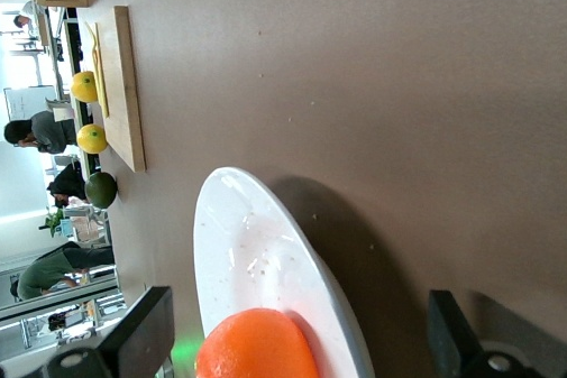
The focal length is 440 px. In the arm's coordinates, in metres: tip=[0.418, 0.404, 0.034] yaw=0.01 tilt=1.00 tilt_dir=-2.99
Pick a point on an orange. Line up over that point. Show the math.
Orange: pixel (257, 365)
Where the gripper would land: (389, 267)
Gap right in the picture ≈ -0.047 m
Gap up in the picture ≈ -0.062 m
Picture right, in the arm's axes = (cos(yaw), sin(yaw)) = (cos(0.01), sin(0.01)) = (1.000, 0.010)
Picture up, in the arm's axes = (-sin(yaw), cos(yaw)) = (-0.010, 1.000)
Move = gap right × picture right + gap up × picture up = -0.047 × (1.000, 0.010) + (-0.062) × (-0.010, 1.000) = (-0.046, -0.062) m
Target = tip + move = (0.418, 0.404) + (-0.046, -0.062) = (0.372, 0.342) m
Length of the move = √((-0.046)² + (-0.062)²) = 0.077 m
Lined up to begin with (within 0.02 m)? 0.077 ≥ 0.02, so no
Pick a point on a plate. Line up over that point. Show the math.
Plate: pixel (238, 242)
Where the gripper would land: (389, 267)
Gap right in the picture ≈ -0.133 m
Gap up in the picture ≈ -0.038 m, after correcting for the viewing angle (in raw pixels, the point is above the landing spot)
Picture right, in the arm's axes = (cos(yaw), sin(yaw)) = (cos(0.01), sin(0.01)) = (1.000, 0.010)
Picture up, in the arm's axes = (-sin(yaw), cos(yaw)) = (-0.010, 1.000)
Move = gap right × picture right + gap up × picture up = -0.133 × (1.000, 0.010) + (-0.038) × (-0.010, 1.000) = (-0.133, -0.039) m
Target = tip + move = (0.418, 0.404) + (-0.133, -0.039) = (0.285, 0.365) m
Length of the move = √((-0.133)² + (-0.039)²) = 0.139 m
Lined up to begin with (within 0.02 m)? 0.139 ≥ 0.02, so no
